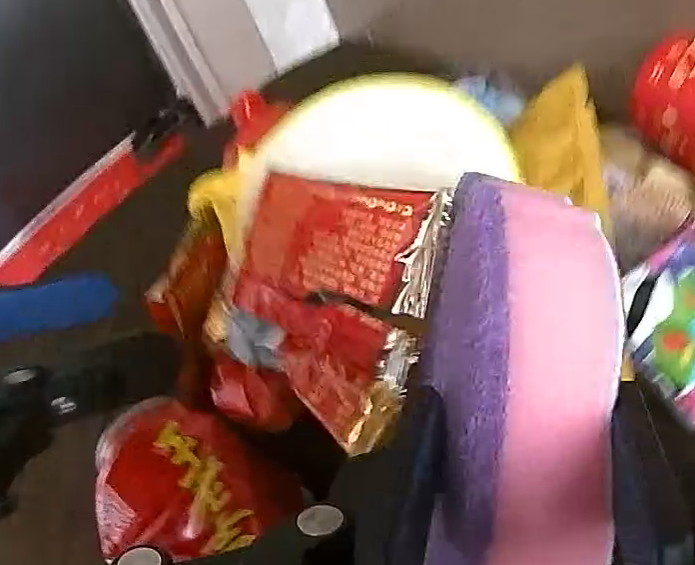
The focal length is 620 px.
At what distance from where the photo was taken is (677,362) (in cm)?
16.2

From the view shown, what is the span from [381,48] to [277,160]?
0.932ft

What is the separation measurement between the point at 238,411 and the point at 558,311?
12.6 centimetres

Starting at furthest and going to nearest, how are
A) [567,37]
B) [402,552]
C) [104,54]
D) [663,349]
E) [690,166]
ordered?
[104,54]
[567,37]
[690,166]
[663,349]
[402,552]

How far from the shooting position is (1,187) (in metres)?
1.67

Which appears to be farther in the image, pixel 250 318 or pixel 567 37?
pixel 567 37

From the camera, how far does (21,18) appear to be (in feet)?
4.84

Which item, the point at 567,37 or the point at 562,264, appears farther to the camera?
the point at 567,37

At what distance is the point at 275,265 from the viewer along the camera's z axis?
0.627 feet

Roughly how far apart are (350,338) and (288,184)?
2.69 inches

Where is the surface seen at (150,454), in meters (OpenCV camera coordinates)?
(-0.071, 0.058, 0.200)

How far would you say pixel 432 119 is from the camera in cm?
21.5

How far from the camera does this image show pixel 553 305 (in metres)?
0.10

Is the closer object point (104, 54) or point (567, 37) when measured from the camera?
point (567, 37)

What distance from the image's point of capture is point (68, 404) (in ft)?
0.47

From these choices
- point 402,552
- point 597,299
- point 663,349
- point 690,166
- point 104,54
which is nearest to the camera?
point 402,552

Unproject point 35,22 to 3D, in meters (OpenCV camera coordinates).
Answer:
(-0.957, -0.693, 1.505)

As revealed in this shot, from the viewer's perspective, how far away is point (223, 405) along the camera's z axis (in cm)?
20.1

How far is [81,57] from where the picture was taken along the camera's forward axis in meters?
1.63

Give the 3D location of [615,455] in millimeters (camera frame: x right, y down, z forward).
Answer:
(43, 29, 92)

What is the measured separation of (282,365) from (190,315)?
0.147 ft

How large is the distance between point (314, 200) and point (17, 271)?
1818mm

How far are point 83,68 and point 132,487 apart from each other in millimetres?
1764
